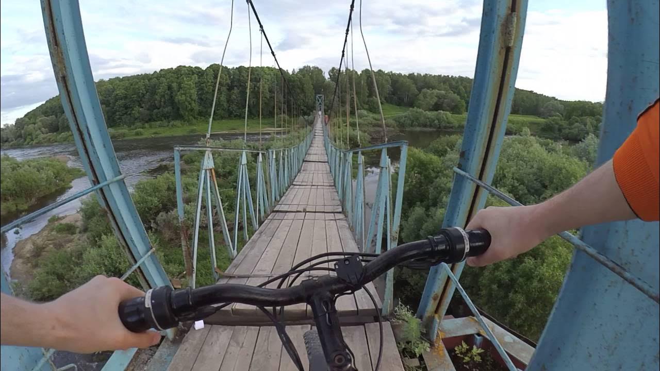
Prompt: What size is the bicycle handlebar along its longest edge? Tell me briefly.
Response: Roughly 660 mm.

